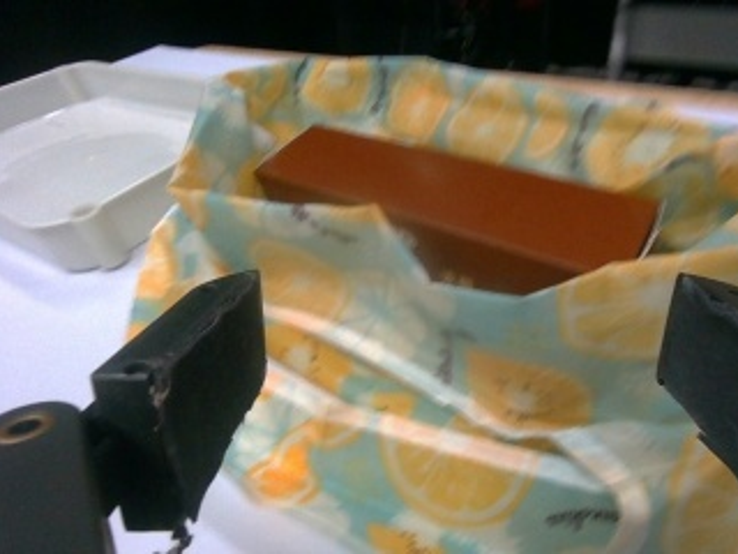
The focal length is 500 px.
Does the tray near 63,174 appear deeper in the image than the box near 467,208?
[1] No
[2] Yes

2

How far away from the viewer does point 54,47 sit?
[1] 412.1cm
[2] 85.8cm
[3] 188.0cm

2

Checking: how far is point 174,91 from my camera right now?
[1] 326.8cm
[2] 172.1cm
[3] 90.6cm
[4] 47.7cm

4

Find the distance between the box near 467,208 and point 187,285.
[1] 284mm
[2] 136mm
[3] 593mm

2

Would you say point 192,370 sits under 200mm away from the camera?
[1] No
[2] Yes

2

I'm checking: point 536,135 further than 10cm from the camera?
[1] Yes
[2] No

1

